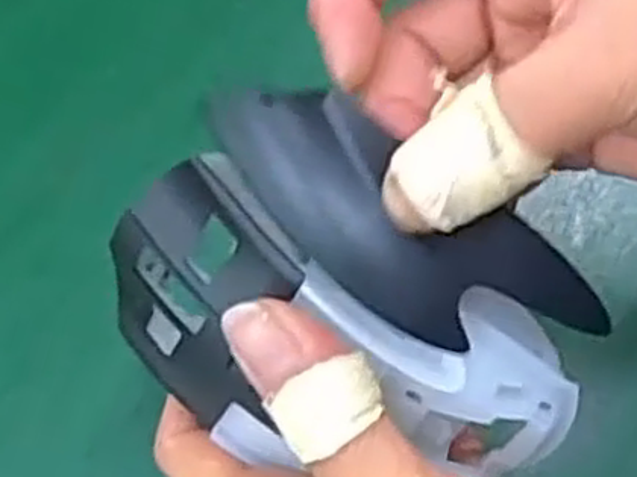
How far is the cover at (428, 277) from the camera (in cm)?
22.5
